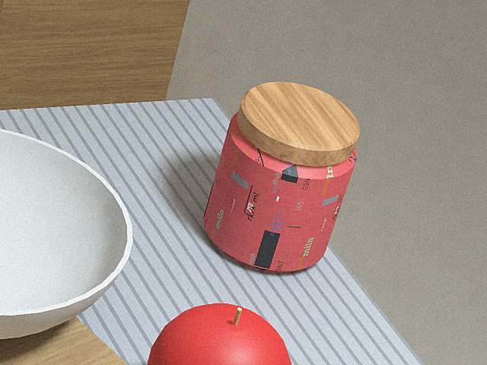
- the point at (x=39, y=55) behind the point at (x=20, y=185) (depth): 53.3 inches
- relative depth the point at (x=288, y=3) wrt the point at (x=49, y=109): 74.2 inches
- direct distance the point at (x=49, y=109)–the point at (x=288, y=3): 75.6 inches
- range the point at (x=258, y=112) to the jar at pixel (x=281, y=176): 1.6 inches
- depth reading for the point at (x=258, y=112): 35.4 inches
